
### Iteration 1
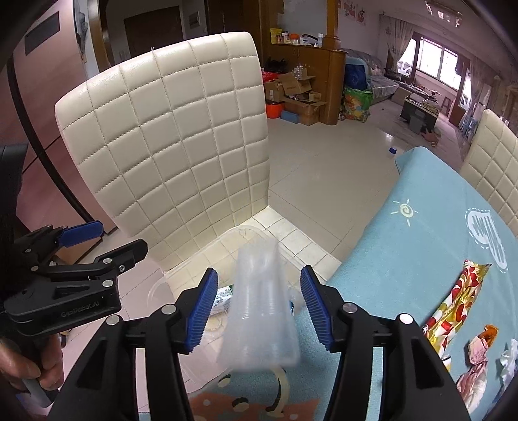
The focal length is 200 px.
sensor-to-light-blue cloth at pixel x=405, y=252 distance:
0.181 m
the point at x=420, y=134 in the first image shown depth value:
1.971 m

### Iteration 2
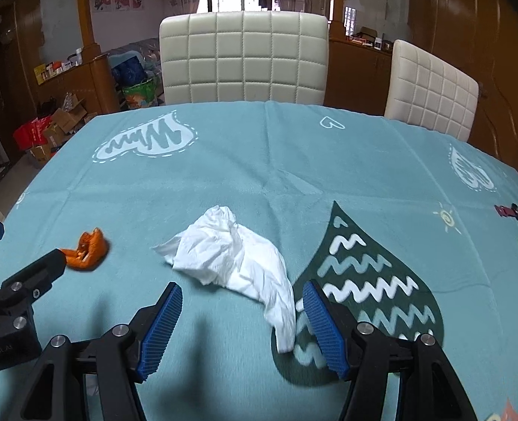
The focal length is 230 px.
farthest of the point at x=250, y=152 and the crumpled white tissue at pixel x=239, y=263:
The point at x=250, y=152
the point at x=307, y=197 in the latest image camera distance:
0.222 m
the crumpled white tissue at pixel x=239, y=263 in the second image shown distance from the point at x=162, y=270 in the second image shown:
0.062 m
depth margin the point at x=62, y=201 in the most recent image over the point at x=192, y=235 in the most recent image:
0.063 m
